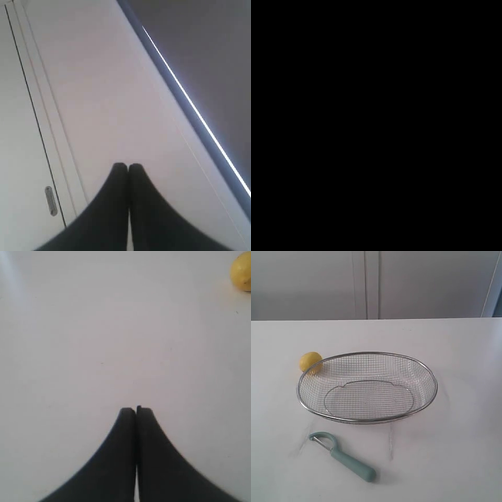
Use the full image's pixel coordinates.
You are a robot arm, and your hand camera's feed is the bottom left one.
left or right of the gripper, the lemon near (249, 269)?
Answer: right
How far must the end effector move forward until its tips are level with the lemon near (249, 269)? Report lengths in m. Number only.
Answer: 0.28
